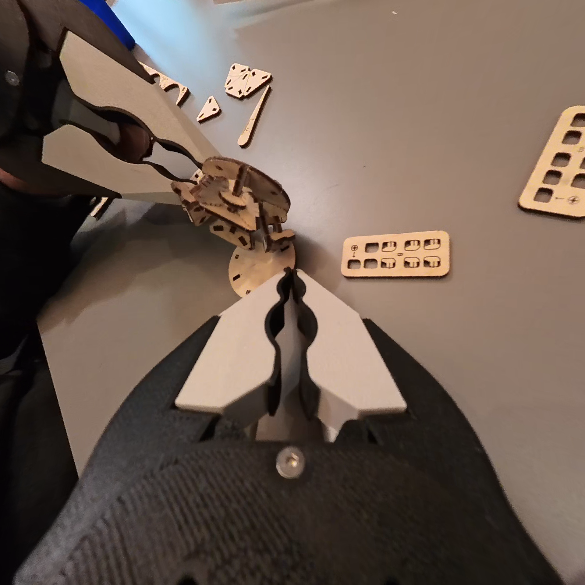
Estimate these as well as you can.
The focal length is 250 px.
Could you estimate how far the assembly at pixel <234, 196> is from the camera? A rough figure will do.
Looks like 12 centimeters.
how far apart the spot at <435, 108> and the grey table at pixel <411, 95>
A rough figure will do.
roughly 2 centimeters
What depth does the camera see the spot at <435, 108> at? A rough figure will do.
Estimated at 15 centimeters.
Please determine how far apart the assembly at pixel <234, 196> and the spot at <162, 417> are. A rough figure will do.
Around 10 centimeters, point to point.
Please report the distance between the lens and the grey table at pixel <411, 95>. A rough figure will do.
Somewhere near 16 centimeters.
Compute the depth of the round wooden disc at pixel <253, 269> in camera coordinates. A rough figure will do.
I'd say 17 centimeters.
